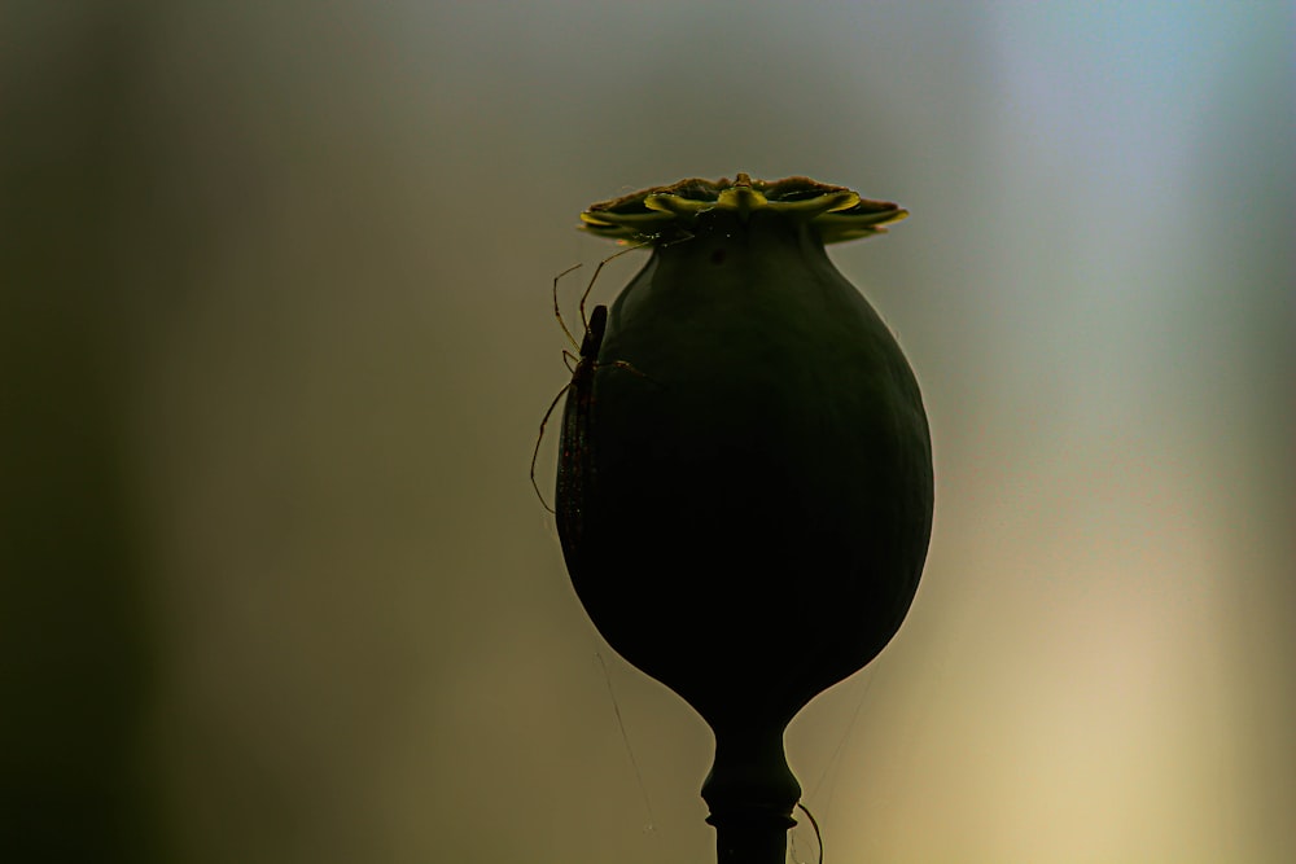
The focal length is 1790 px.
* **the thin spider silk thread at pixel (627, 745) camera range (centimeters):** 16.7
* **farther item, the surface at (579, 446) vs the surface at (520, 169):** surface at (520, 169)
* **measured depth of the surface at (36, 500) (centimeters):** 17.8
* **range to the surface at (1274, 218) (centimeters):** 16.4
